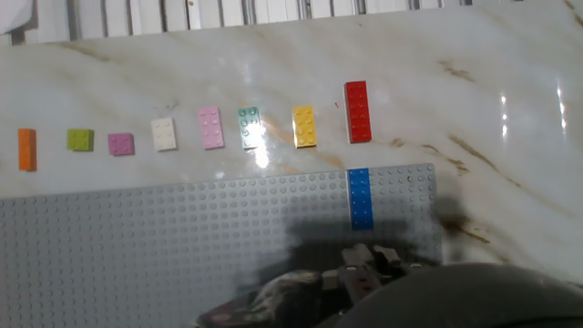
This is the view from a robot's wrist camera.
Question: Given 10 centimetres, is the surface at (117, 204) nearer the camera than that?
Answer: Nope.

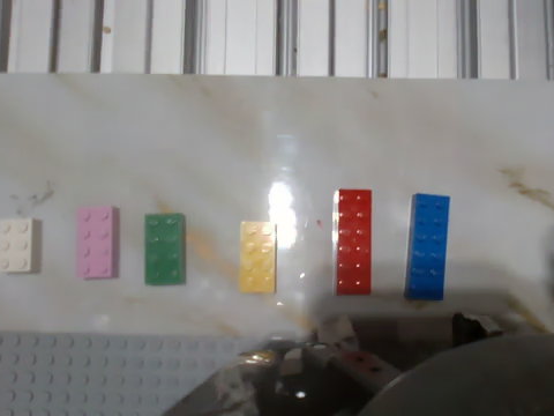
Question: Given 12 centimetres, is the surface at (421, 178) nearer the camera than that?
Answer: Nope.

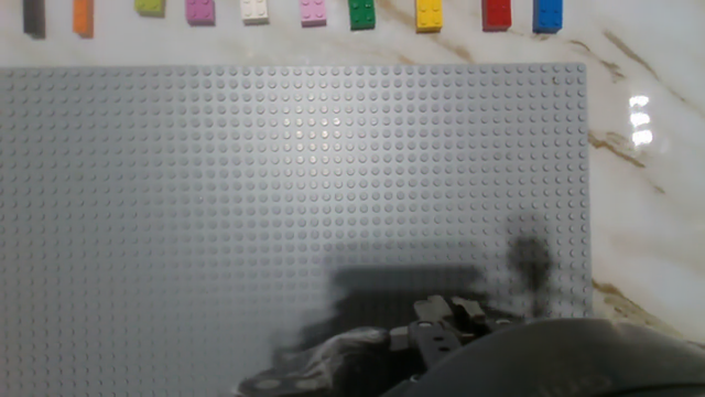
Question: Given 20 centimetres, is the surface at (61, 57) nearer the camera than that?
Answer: Nope.

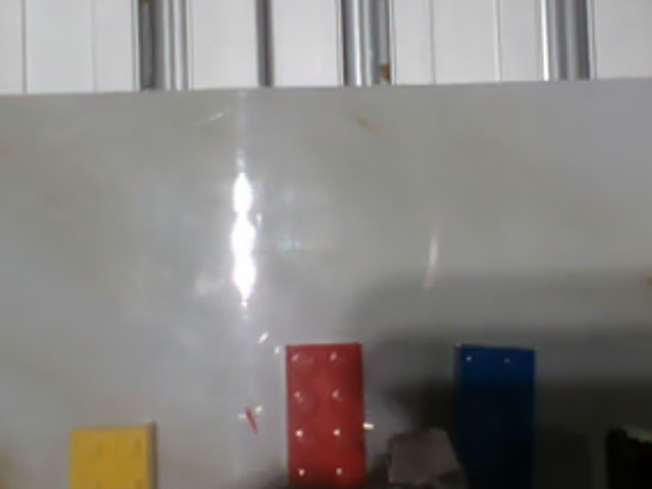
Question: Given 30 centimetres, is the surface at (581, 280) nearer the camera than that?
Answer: Yep.

